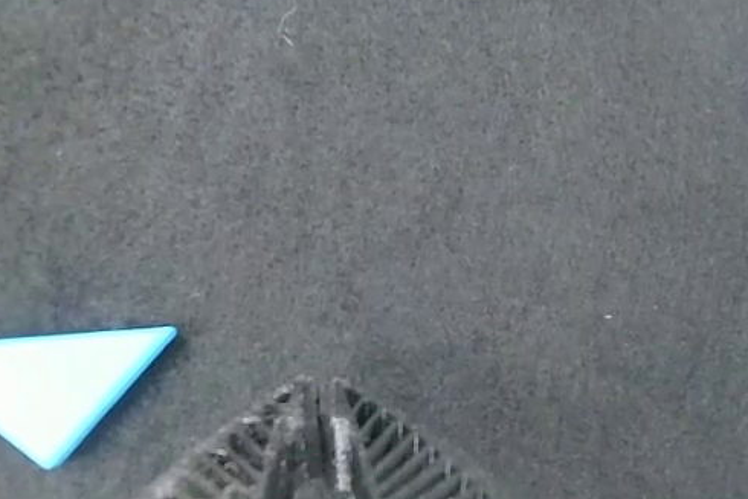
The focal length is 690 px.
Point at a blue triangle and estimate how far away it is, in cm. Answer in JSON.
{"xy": [49, 385], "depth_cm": 12.8}
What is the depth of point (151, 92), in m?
0.144
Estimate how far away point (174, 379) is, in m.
0.139
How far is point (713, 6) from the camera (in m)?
0.167
